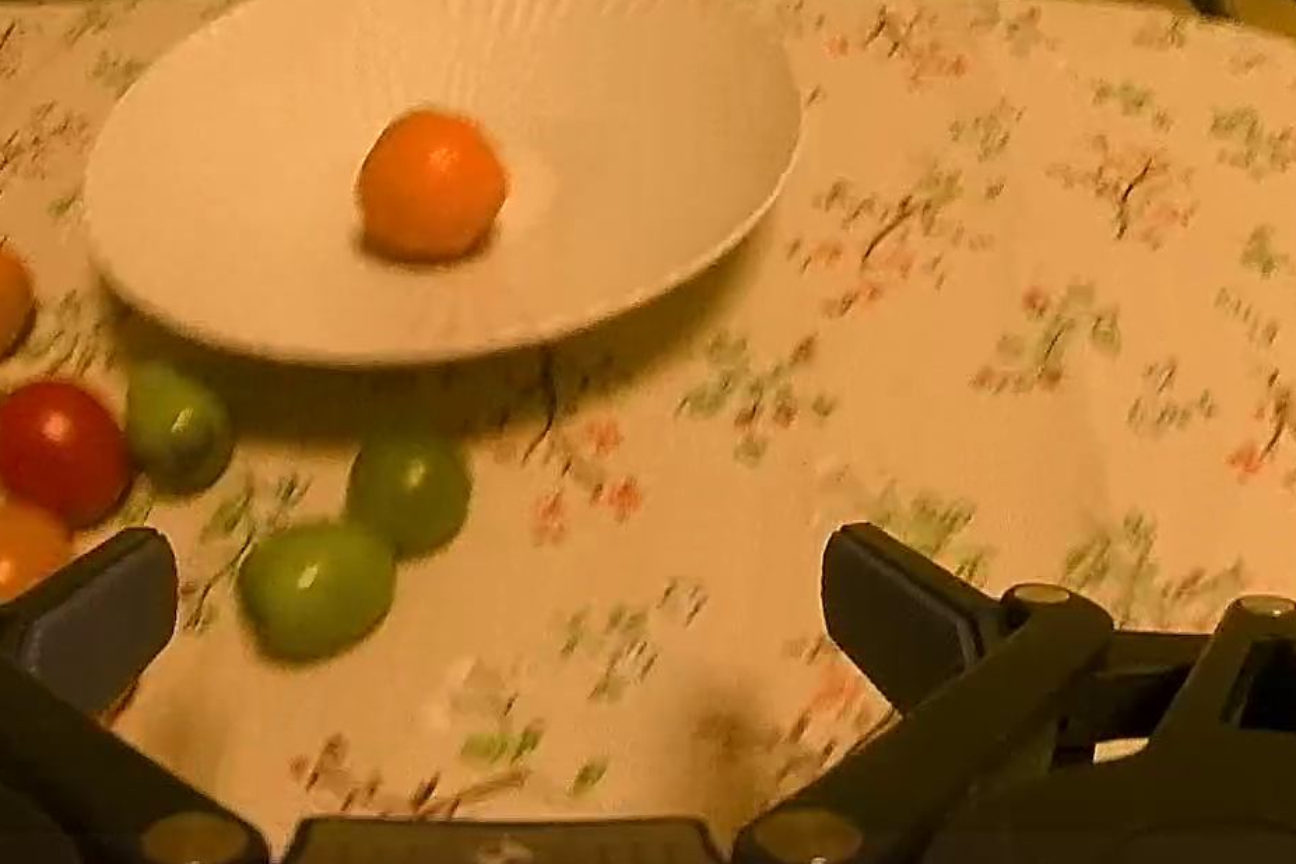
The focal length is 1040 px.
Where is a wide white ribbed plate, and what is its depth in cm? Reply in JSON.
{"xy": [635, 99], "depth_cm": 32.4}
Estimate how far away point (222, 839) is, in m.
0.06
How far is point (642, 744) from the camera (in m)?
0.19
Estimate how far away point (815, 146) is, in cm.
32.3
